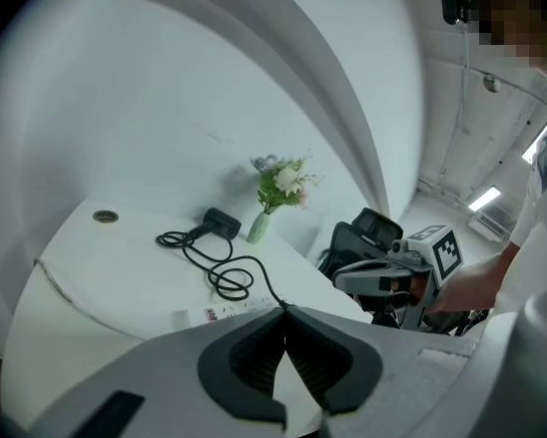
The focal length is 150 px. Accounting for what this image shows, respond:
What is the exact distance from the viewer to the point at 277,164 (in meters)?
0.471

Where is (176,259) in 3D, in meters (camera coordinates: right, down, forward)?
(-0.220, 0.089, 0.304)

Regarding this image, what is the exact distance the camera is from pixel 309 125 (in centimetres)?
64.2

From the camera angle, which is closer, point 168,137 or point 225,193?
point 168,137

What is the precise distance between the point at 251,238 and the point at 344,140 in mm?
825

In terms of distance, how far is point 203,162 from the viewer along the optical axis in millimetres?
469

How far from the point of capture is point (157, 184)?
408 mm

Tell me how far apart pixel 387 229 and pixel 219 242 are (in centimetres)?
92.6

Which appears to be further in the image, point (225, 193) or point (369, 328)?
point (225, 193)

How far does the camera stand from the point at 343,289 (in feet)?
0.584

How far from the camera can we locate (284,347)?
0.092 meters

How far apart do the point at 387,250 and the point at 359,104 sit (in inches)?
32.09

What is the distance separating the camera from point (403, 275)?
14.6 cm

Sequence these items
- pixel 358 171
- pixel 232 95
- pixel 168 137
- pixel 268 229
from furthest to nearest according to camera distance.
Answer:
pixel 358 171 > pixel 268 229 > pixel 232 95 > pixel 168 137

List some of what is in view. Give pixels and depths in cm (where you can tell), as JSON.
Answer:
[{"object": "cord", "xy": [230, 272]}, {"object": "dryer", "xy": [221, 221], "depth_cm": 49.1}, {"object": "strip", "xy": [230, 311], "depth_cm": 21.5}]

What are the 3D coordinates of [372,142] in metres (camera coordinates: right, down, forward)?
(0.578, -0.469, 0.738)

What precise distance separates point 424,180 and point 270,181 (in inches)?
188.89

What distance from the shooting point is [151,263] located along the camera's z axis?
0.837 ft
